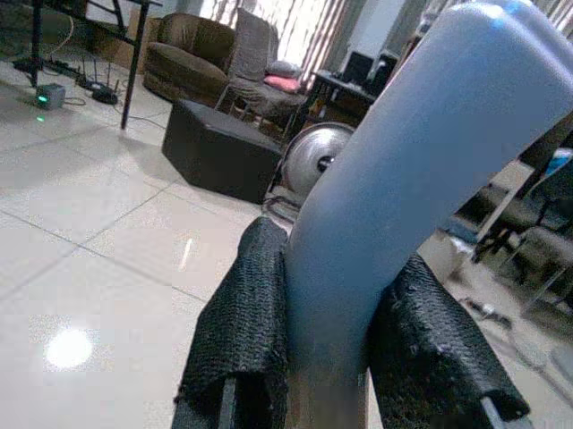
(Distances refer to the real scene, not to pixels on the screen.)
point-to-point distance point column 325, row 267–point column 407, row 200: 1.9 centimetres
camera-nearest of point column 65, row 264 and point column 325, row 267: point column 325, row 267
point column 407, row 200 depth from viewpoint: 6.1 centimetres
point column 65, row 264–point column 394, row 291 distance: 105.6 centimetres
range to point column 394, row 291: 6.6 centimetres
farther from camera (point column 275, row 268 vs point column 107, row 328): point column 107, row 328
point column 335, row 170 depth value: 7.3 centimetres
